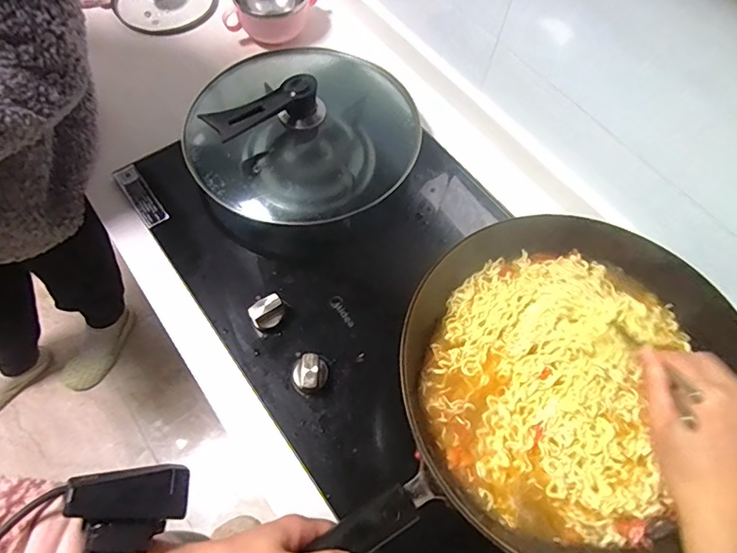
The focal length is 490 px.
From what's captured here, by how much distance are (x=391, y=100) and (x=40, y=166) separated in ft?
1.533

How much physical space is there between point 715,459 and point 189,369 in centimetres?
117.4

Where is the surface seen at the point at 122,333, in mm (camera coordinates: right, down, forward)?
(-649, 149, 1253)

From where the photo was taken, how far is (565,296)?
48.6 cm

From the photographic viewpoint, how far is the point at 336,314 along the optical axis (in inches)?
23.69

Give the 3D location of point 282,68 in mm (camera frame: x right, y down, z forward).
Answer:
(-130, -312, 723)

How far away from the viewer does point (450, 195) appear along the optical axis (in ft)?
2.250

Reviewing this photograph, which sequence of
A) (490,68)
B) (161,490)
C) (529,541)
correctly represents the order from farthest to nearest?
(490,68) → (529,541) → (161,490)

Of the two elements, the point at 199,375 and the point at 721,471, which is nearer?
the point at 721,471

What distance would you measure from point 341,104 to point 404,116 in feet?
0.301

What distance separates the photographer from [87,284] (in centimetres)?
98.8

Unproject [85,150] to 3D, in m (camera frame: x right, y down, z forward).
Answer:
(-0.394, -0.176, 0.662)

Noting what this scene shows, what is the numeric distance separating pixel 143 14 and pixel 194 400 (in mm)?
886

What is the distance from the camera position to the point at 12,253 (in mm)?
660

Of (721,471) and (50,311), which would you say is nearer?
(721,471)

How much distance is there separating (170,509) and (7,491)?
99 mm

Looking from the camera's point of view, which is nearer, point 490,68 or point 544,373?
point 544,373

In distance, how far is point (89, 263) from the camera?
3.106 ft

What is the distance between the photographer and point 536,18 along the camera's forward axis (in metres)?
0.584

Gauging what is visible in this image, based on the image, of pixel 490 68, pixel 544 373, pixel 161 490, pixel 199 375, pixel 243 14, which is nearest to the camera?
pixel 161 490

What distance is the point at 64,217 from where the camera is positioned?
64.7 centimetres

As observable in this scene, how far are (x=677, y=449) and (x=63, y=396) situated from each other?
134.9 cm

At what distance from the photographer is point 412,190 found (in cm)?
68.3
